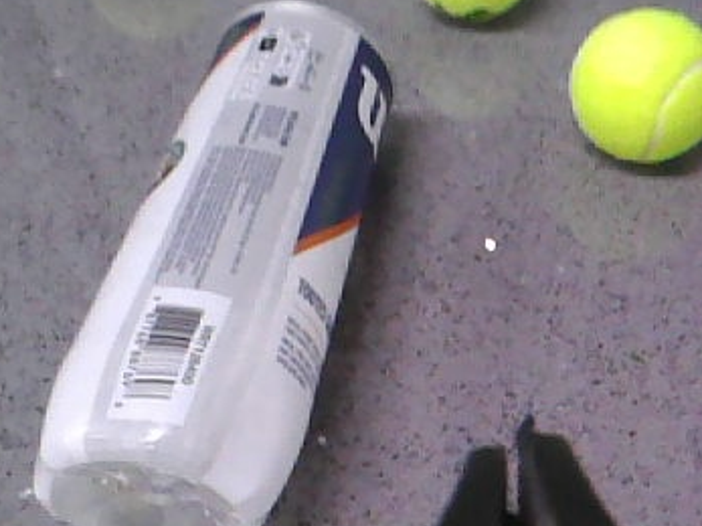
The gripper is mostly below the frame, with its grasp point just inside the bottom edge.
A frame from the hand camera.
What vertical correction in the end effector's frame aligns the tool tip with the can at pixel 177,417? Shift 6.9cm down.
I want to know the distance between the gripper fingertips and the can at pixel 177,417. About 18.1cm from the can at pixel 177,417.
